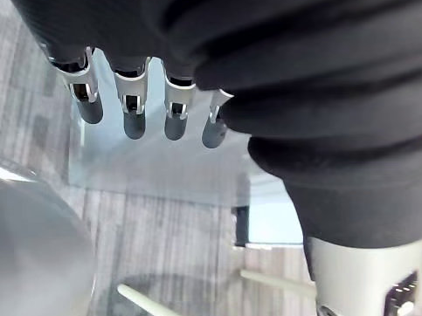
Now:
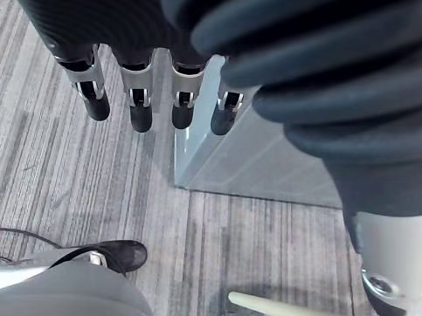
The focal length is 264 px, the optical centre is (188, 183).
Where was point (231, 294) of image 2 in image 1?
[119, 287]
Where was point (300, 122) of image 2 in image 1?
on the gripper
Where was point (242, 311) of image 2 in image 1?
[129, 299]
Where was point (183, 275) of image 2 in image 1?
hidden
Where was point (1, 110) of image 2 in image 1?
out of view
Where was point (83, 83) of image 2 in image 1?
on the gripper
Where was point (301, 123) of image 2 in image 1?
on the gripper
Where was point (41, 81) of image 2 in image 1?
out of view
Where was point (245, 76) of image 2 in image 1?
on the gripper
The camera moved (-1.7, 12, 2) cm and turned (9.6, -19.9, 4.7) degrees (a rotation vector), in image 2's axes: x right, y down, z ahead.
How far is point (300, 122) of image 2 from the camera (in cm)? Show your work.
Match in image 1: it moves with the camera, so can't triangulate
Depth ≈ 6.9 cm
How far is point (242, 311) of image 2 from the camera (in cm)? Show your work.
Match in image 1: (129, 299)
Lens distortion: small
Corrected for the turn = (129, 299) rotated by (-9.6, 19.9, -4.7) degrees = (233, 356)
Disparity in y = 356 - 311 = 45 px
Pixels from centre = 356 - 183 = 173 px
Depth = (focal length · move down - pixels from centre · move ahead) / disparity = (264 · 12 - 173 · 2) / 45 = (3168 - 346) / 45 = 2822 / 45 = 62.7 cm
